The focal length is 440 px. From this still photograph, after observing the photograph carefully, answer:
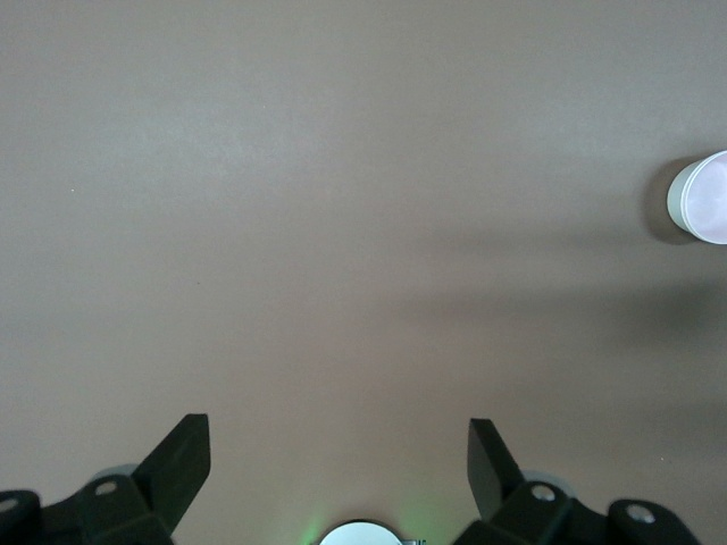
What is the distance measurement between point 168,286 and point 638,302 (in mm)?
668

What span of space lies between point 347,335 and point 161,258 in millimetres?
279

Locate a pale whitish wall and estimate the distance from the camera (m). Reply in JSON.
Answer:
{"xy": [678, 195], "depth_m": 0.571}

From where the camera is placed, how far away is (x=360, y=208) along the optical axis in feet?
1.964

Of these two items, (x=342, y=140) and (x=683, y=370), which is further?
(x=683, y=370)

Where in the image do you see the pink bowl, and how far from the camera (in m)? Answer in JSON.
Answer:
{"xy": [710, 195], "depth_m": 0.563}

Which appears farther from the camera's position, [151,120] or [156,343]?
[156,343]

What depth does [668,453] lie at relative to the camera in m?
0.665

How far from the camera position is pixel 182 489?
13.1 cm

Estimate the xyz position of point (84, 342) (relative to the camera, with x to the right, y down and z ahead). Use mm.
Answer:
(-407, 94, 629)

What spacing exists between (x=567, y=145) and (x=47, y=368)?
798 mm

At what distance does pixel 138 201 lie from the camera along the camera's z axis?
0.593 meters

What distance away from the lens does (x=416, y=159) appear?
1.927 ft

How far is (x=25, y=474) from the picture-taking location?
0.666 meters

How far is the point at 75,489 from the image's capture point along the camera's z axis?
67.2 cm

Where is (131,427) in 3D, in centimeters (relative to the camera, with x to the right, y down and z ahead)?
(-35.3, 22.5, 65.4)

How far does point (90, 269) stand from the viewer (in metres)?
0.610

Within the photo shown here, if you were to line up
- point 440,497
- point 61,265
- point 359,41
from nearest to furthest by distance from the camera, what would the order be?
point 359,41, point 61,265, point 440,497

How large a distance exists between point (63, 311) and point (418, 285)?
1.659 ft
